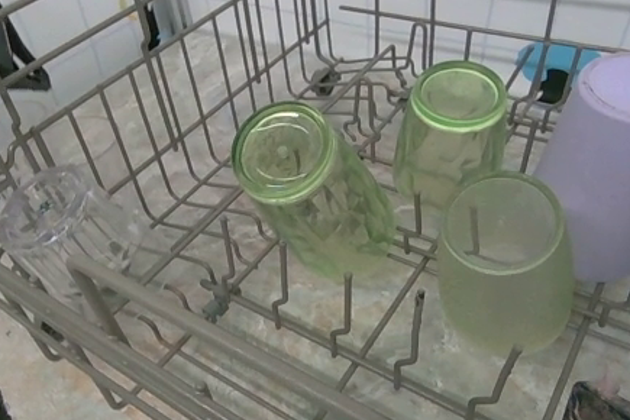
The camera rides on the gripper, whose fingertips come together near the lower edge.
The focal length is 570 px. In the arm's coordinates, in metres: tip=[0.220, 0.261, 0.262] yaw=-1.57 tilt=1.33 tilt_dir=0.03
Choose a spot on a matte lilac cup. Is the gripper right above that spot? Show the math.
Matte lilac cup: pixel (623, 167)
Going straight down, the gripper lands: below the image
Error right in the image ≈ 0.178 m
Error up in the image ≈ 0.211 m
Image right, in the arm's axes = (cos(yaw), sin(yaw)) = (cos(-1.57), sin(-1.57)) = (0.001, -1.000)
Image up, in the arm's axes = (-sin(yaw), cos(yaw)) = (1.000, 0.001)
Move = error right × image right + error up × image up = 0.178 × (0.001, -1.000) + 0.211 × (1.000, 0.001) = (0.211, -0.178) m
New position = tip + move = (0.220, 0.261) + (0.211, -0.178) = (0.431, 0.083) m
Distance to move = √(0.211² + (-0.178)²) = 0.276 m
Lined up (within 0.02 m)? 0.276 ≥ 0.02, so no
